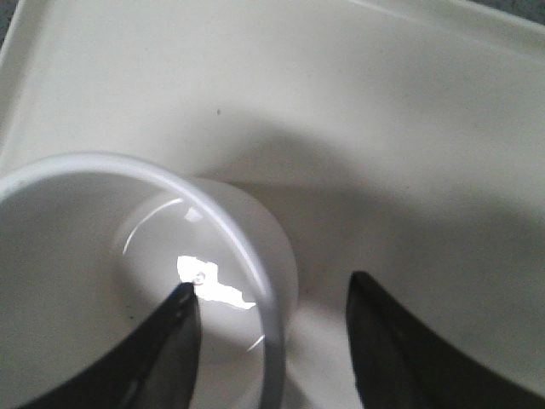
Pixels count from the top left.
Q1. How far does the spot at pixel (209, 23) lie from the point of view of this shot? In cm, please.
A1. The spot at pixel (209, 23) sits 18.5 cm from the camera.

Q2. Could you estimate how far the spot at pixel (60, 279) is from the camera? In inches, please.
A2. The spot at pixel (60, 279) sits 6.1 in from the camera.

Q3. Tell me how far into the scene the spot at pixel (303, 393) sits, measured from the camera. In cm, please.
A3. The estimated depth of the spot at pixel (303, 393) from the camera is 17.8 cm.

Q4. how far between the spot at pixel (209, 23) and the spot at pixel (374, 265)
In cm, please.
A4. A straight line from the spot at pixel (209, 23) to the spot at pixel (374, 265) would be 12.6 cm long.

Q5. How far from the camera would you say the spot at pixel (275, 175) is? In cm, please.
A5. Relative to the camera, the spot at pixel (275, 175) sits at a depth of 18.0 cm.

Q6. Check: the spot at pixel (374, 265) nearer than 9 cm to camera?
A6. nope

